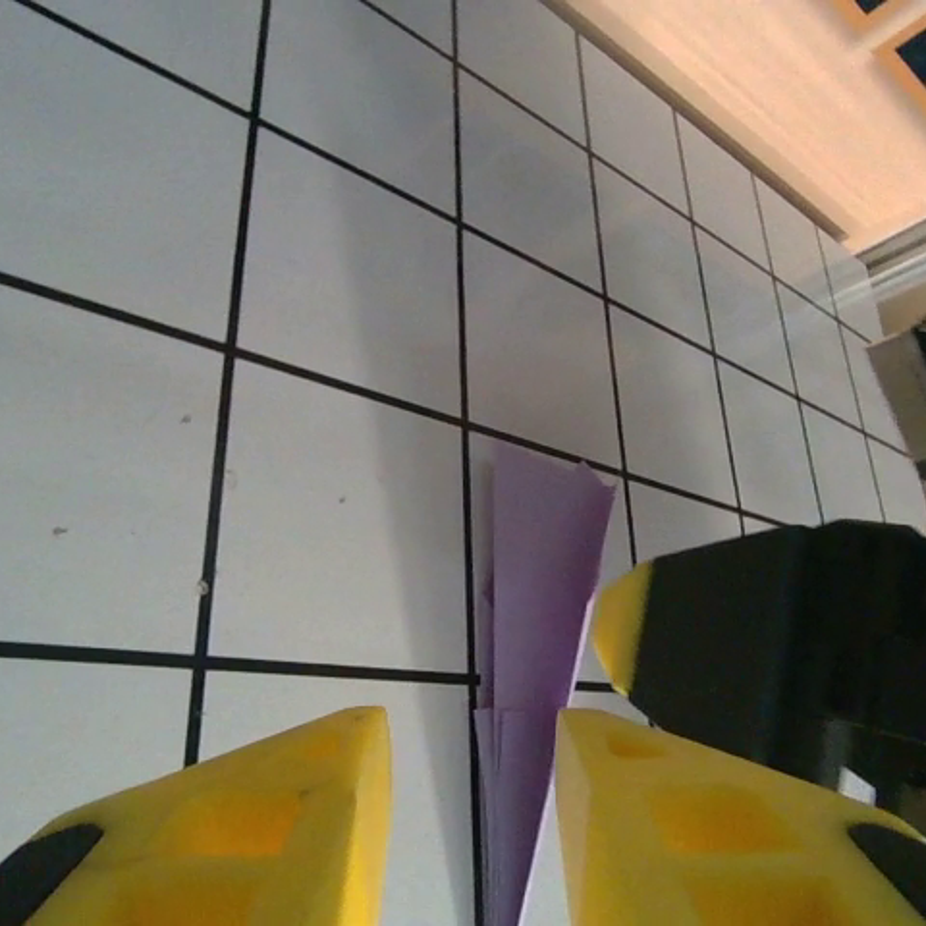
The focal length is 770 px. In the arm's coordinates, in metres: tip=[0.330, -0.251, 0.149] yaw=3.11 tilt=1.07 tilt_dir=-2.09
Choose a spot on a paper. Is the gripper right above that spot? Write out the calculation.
Paper: pixel (550, 506)
Where the gripper would land: (103, 777)
Gap right in the picture ≈ 0.161 m
Gap up in the picture ≈ 0.113 m
Picture right, in the arm's axes = (cos(yaw), sin(yaw)) = (cos(3.11), sin(3.11)) = (-1.000, 0.032)
Picture up, in the arm's axes = (-sin(yaw), cos(yaw)) = (-0.032, -1.000)
Move = gap right · picture right + gap up · picture up = 0.161 · (-1.000, 0.032) + 0.113 · (-0.032, -1.000) = (-0.165, -0.108) m
Target = tip + move = (0.330, -0.251) + (-0.165, -0.108) = (0.165, -0.359) m
Distance to move = √((-0.165)² + (-0.108)²) = 0.197 m
Lined up (within 0.02 m)? 0.197 ≥ 0.02, so no
